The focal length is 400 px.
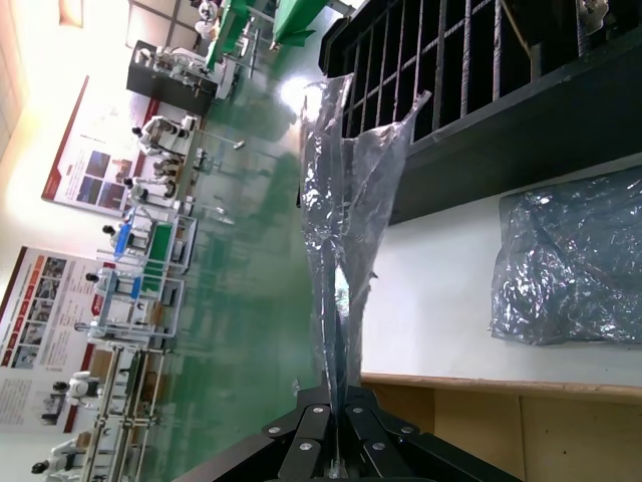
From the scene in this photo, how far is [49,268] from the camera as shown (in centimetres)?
610.9

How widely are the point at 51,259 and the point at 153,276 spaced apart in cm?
171.5

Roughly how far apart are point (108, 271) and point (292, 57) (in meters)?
4.142

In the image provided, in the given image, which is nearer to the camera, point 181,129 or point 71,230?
point 181,129

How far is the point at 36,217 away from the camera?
617.3 centimetres

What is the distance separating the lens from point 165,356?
19.329 feet

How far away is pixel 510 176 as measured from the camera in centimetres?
43.9

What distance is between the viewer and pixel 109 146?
667.7 centimetres

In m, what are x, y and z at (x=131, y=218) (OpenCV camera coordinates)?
(-2.938, -0.326, 6.176)

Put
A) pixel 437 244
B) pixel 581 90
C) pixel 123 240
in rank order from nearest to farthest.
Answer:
1. pixel 581 90
2. pixel 437 244
3. pixel 123 240

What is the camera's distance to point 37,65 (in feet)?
20.660

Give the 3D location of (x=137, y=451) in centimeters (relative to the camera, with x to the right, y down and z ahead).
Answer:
(-255.5, 300.2, 551.6)

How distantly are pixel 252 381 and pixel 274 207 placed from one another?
60.21 inches

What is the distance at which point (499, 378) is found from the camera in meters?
0.429

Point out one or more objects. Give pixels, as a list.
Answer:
- bag [346, 201]

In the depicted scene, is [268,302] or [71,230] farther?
[71,230]

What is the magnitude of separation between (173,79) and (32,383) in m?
5.117

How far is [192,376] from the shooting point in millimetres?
4755
